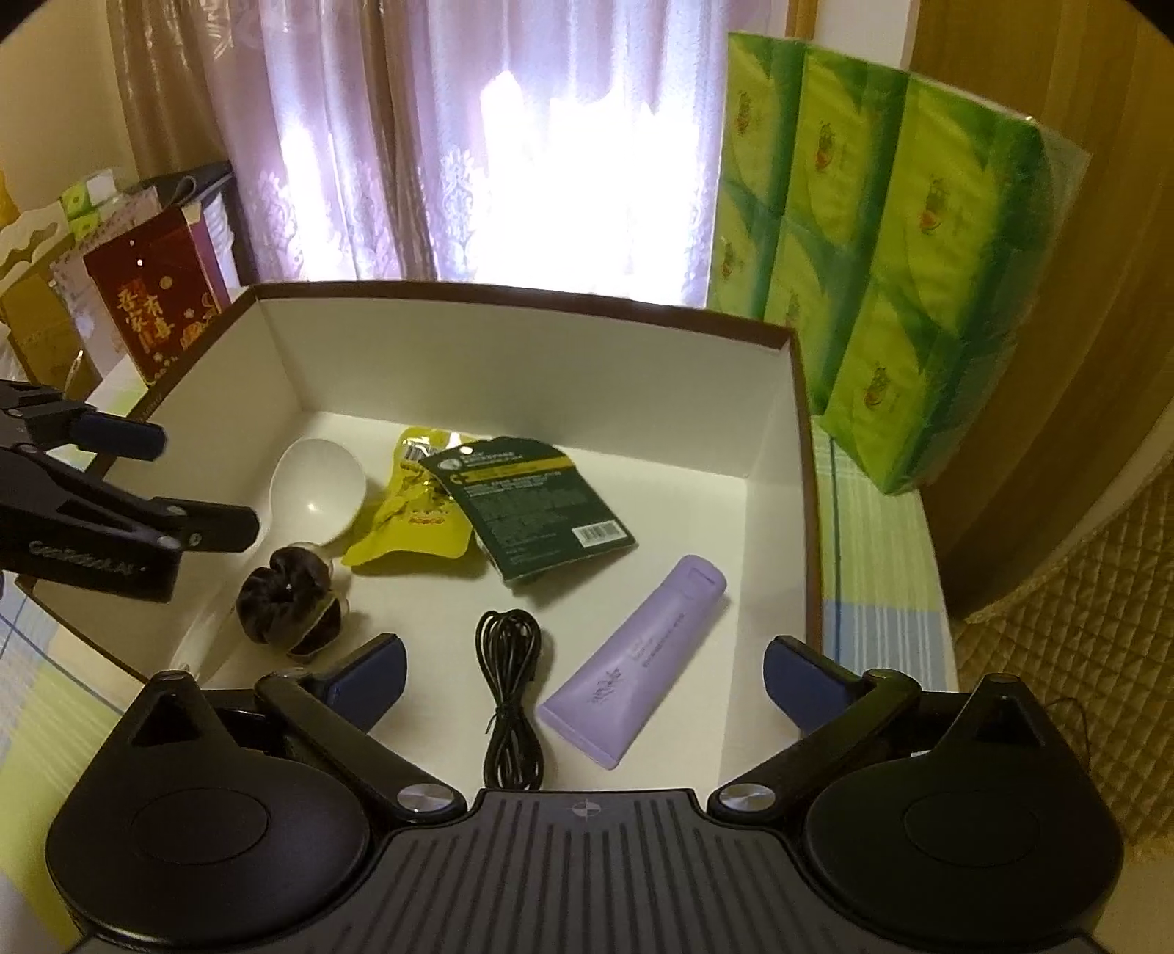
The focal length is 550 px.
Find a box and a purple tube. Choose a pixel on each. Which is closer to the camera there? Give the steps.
Box: at (679, 412), depth ≈ 31.7 cm
Purple tube: at (605, 704), depth ≈ 24.9 cm
Compare the depths: 24.9 < 31.7
Answer: purple tube
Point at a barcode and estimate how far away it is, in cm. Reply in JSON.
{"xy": [593, 534], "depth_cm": 30.5}
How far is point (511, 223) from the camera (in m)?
1.244
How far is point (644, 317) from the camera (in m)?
0.275
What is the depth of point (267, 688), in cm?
7.9
